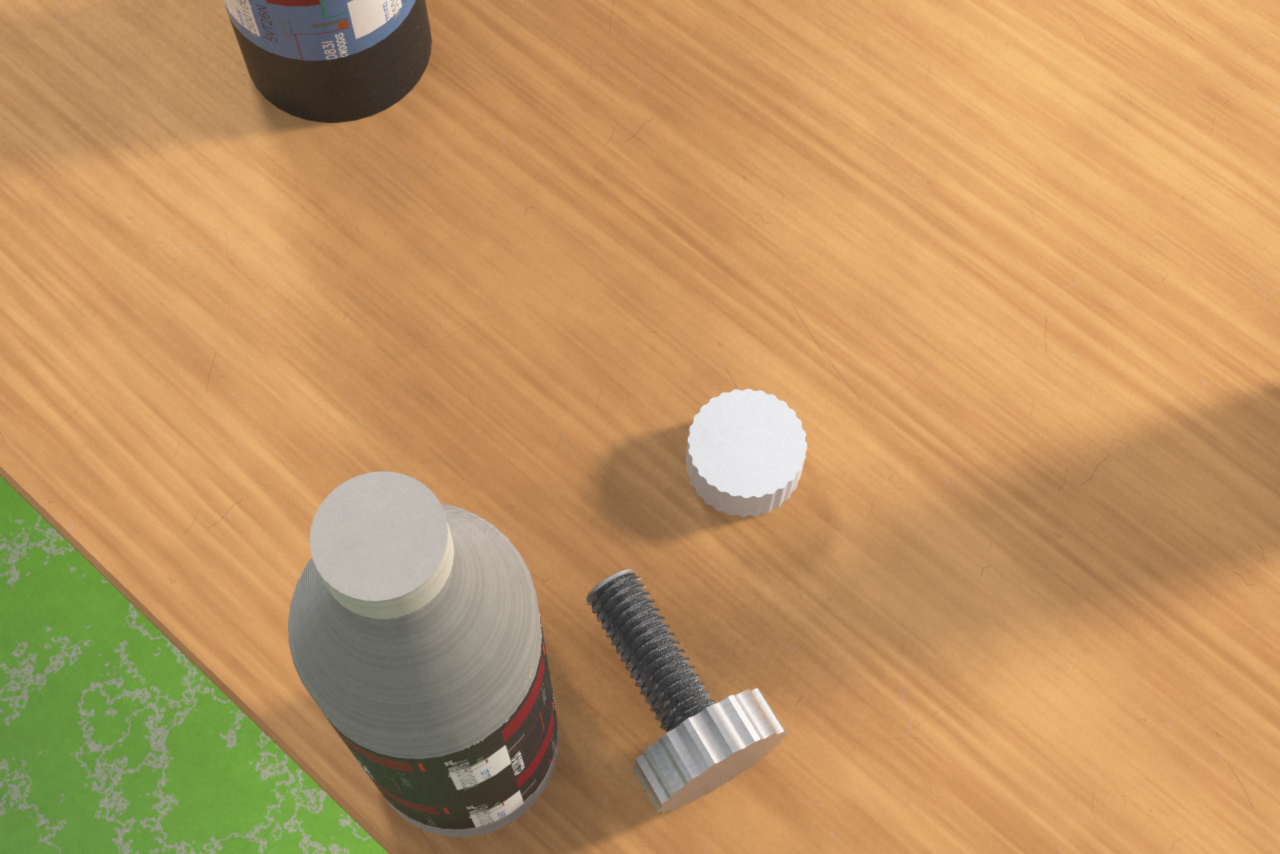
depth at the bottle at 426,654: 36.1 cm
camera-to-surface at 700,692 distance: 49.8 cm
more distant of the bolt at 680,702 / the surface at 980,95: the surface at 980,95
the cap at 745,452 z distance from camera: 54.3 cm
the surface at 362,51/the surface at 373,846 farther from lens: the surface at 373,846
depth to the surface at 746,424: 54.7 cm
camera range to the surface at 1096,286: 59.3 cm
